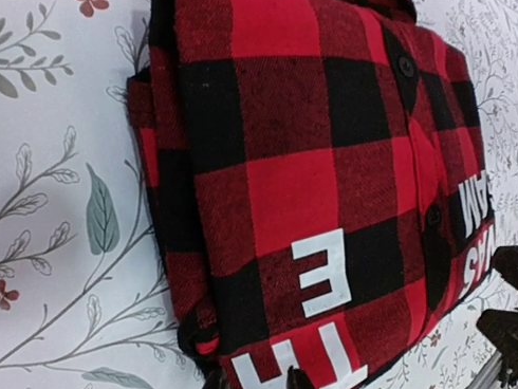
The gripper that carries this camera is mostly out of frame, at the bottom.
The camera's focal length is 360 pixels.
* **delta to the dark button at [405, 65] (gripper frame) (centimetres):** 8 right, then 8 up, then 13 forward
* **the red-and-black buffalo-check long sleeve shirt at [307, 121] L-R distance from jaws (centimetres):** 2 right
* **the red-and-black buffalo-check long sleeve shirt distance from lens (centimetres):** 14
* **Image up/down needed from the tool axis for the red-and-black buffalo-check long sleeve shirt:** up
